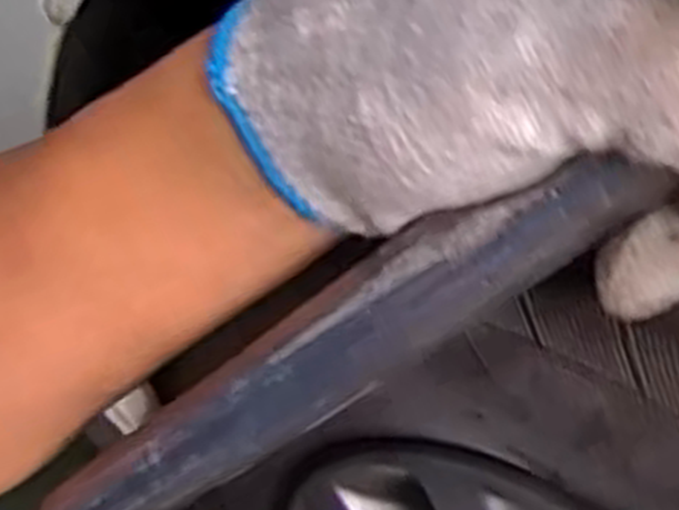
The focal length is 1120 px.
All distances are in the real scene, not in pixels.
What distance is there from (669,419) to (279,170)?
0.098m

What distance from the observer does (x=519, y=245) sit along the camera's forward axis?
0.729 feet

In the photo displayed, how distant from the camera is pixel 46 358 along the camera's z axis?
30.6cm

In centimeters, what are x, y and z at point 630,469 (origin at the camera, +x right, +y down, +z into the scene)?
(6.6, 4.8, 24.7)

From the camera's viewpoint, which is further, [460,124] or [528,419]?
[528,419]

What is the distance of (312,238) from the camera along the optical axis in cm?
26.9

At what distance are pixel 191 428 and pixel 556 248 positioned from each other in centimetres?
11.4

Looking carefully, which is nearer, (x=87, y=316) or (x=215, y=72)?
(x=215, y=72)

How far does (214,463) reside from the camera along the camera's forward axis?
0.942ft

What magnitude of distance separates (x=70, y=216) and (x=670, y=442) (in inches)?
5.97

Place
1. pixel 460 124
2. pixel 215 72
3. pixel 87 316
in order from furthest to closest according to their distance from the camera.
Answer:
1. pixel 87 316
2. pixel 215 72
3. pixel 460 124

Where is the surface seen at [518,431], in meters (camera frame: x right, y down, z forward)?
(0.046, 0.045, 0.284)

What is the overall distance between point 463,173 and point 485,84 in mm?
21

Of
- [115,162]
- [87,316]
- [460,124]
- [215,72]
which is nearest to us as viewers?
[460,124]

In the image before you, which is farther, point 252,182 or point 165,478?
point 165,478

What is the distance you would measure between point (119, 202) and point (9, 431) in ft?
0.298

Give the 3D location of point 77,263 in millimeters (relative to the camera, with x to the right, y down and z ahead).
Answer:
(-65, 2, 287)

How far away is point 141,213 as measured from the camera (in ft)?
0.892

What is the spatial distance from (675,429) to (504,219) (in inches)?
2.33

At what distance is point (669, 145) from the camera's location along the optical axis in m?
0.176

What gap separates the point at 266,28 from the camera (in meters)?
0.228

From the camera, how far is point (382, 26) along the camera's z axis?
0.199m

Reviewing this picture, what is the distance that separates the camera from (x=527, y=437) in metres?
0.282
